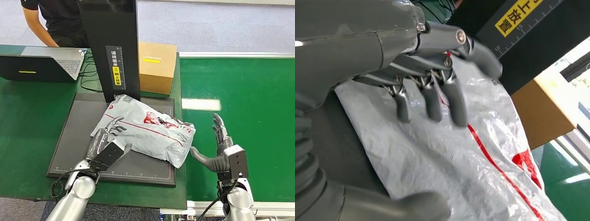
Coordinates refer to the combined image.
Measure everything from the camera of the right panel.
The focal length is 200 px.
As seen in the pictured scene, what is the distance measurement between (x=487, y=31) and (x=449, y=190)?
0.699 ft

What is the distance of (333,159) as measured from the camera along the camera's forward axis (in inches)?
6.68

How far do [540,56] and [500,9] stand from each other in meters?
0.08

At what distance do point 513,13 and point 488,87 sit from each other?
0.10 meters

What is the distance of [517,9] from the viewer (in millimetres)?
243

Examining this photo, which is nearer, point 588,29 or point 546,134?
point 588,29

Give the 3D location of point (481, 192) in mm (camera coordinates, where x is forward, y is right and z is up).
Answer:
(154, 30, -65)

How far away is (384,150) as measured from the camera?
0.625 feet

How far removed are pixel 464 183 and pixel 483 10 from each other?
0.730 feet

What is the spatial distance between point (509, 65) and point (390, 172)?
205 mm

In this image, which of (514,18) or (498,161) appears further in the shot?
(514,18)

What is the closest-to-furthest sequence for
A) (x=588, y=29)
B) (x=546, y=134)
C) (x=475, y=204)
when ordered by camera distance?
(x=475, y=204)
(x=588, y=29)
(x=546, y=134)

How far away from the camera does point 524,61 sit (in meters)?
0.26

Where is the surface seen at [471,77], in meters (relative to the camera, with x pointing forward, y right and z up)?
(0.235, 0.034, 0.039)

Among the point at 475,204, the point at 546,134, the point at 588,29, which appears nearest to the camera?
the point at 475,204

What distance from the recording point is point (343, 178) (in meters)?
0.17

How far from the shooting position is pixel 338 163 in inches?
6.71

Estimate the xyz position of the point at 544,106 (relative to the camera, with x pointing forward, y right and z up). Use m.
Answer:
(0.337, 0.176, 0.008)

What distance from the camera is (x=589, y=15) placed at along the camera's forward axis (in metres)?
0.21

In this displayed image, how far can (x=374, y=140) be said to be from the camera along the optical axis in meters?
0.19

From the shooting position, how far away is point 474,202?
6.05 inches

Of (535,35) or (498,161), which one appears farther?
(535,35)
